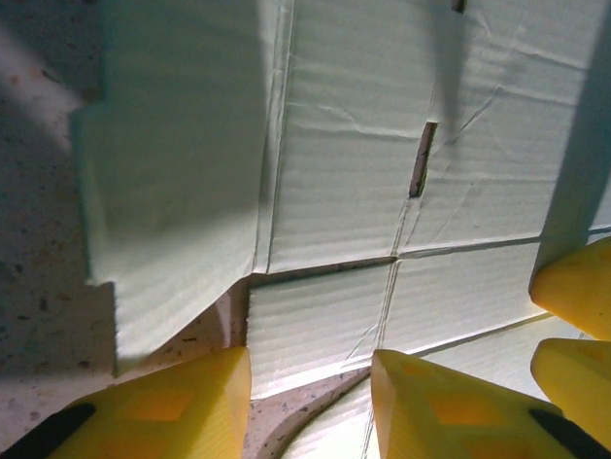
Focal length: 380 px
1. In this picture, how far from the camera is point <383, 375>? I need it in cm. Reply in plain English.
It's 8.0cm away.
2. Which object has the greater depth, point <423, 254> or point <249, 326>? Reply in plain English.
The farther one is point <423, 254>.
3. Along the viewing direction, how far away is point <245, 402>? I need it in cm. Reply in plain English.
I'd say 8.8cm.
4. Tell me the distance between the camera and point <459, 218>. I need it in cm. Reply in plain English.
That's 11.9cm.
